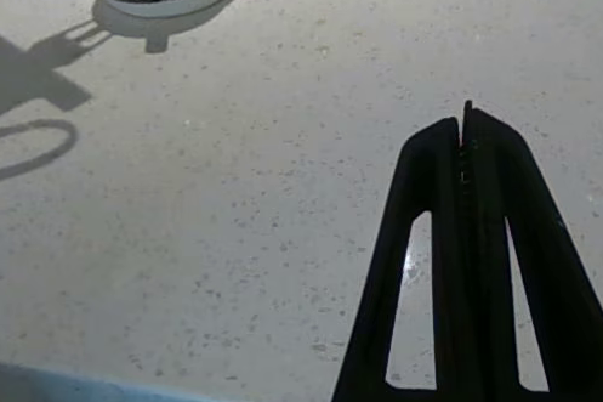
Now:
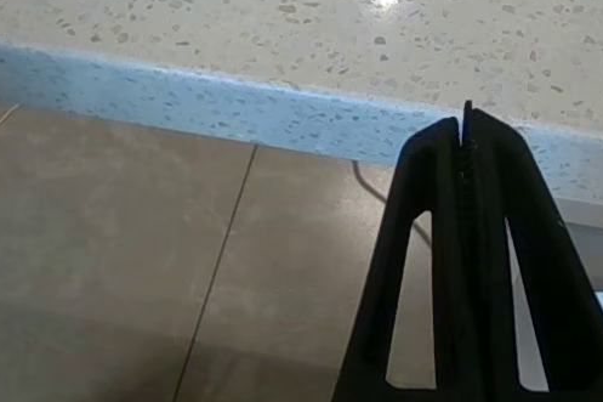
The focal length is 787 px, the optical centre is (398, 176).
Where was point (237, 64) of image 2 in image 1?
[275, 397]
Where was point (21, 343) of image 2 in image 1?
out of view
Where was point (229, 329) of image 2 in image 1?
out of view
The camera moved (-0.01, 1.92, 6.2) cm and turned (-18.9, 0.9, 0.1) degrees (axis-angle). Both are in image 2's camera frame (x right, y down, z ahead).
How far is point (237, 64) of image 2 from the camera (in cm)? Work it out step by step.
Match in image 1: (275, 397)
Lens distortion: small
Corrected for the turn = (275, 397) rotated by (18.9, -0.9, -0.1) degrees = (267, 132)
Parallax in y = 132 − 64 = 68 px
Pixels from centre = 132 − 176 = -44 px
Depth = (focal length × move down − pixels from centre × move ahead) / parallax = (787 × 1.92 − (-44) × 6.2) / 68 = (1511.04 − (-272.8)) / 68 = 1783.84 / 68 = 26.2 cm
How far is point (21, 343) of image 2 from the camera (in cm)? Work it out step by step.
Match in image 1: out of view, so can't triangulate
Estimated depth ≈ 111.9 cm
